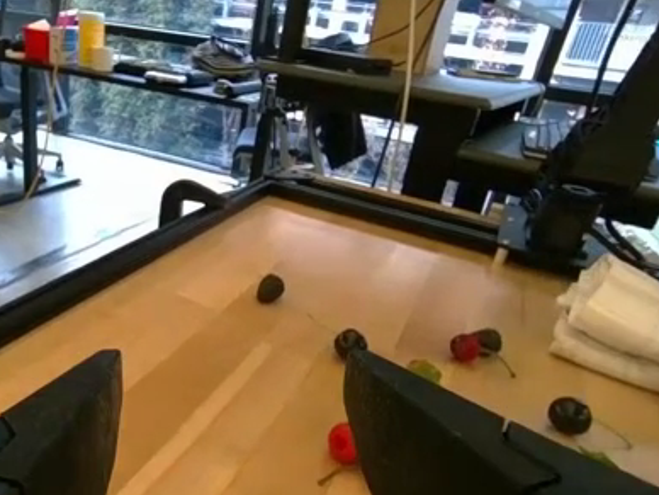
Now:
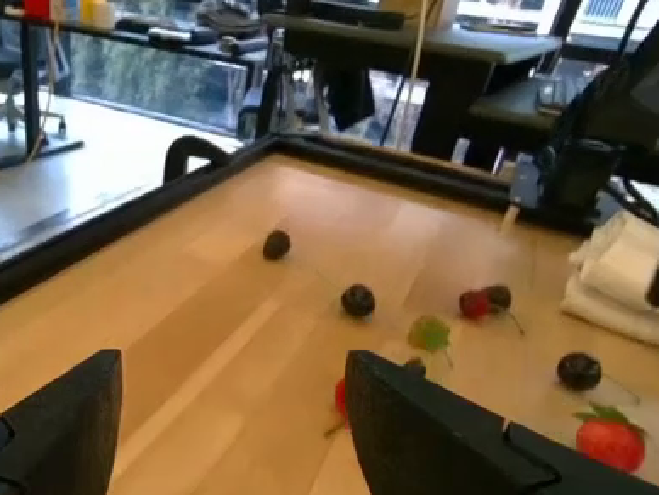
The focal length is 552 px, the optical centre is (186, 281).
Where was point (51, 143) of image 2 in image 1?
[49, 181]
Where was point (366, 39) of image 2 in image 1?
[355, 85]
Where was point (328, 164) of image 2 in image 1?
[321, 206]
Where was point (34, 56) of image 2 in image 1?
[33, 97]
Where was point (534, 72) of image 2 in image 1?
[518, 116]
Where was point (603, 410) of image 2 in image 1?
[594, 456]
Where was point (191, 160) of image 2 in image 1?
[186, 203]
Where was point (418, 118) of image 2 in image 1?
[409, 157]
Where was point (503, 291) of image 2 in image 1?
[493, 335]
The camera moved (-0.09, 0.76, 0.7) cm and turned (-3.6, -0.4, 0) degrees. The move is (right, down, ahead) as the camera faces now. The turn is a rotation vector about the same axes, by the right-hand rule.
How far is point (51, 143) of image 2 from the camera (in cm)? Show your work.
Match in image 1: (49, 181)
Lens distortion: small
Corrected for the turn = (49, 181) rotated by (3.6, 0.4, 0) degrees = (51, 145)
Parallax in y = 145 - 143 = 2 px, too small to triangulate
Depth by eye ~ 312.7 cm
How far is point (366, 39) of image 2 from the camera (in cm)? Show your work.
Match in image 1: (355, 85)
Lens distortion: small
Corrected for the turn = (355, 85) rotated by (3.6, 0.4, 0) degrees = (363, 45)
Parallax in y = 45 - 39 = 6 px, too small to triangulate
Depth by eye ~ 97.6 cm
